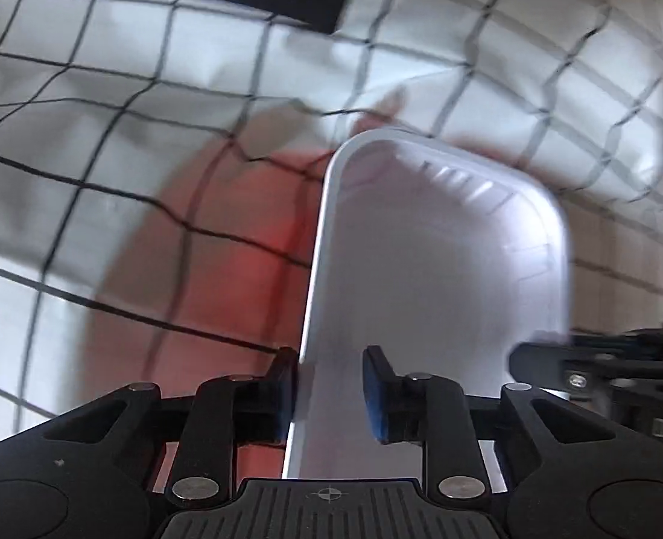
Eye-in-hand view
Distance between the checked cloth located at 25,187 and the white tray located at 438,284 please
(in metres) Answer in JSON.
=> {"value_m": 0.165}
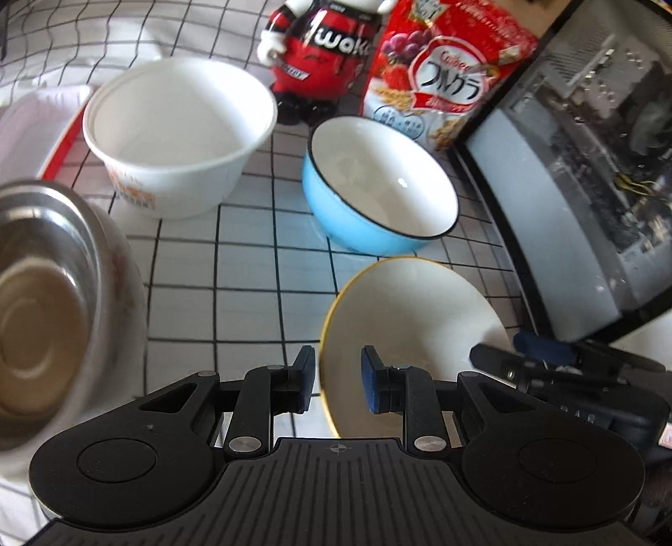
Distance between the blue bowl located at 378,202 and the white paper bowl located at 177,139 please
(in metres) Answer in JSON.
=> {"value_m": 0.213}
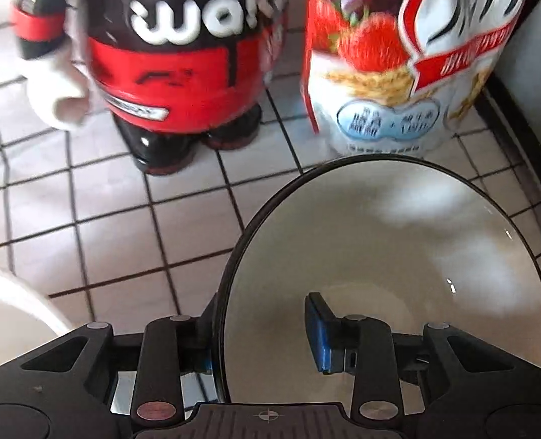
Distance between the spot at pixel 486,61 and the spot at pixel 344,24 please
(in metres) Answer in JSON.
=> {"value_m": 0.120}
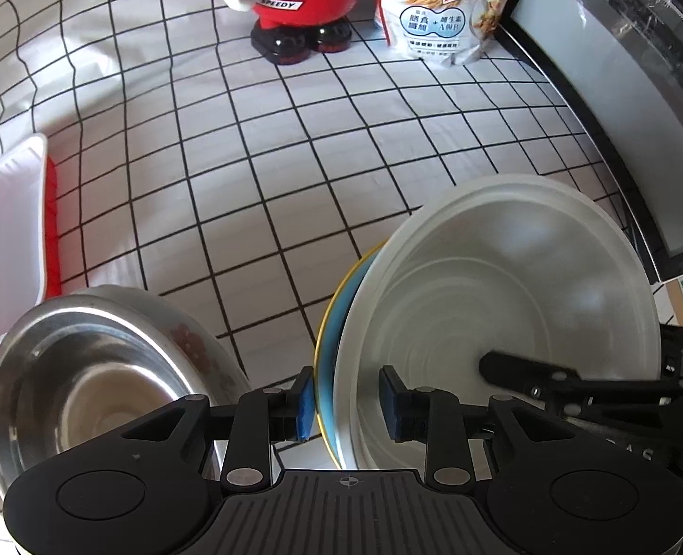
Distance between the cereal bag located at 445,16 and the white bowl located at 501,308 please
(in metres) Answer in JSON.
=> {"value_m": 0.256}
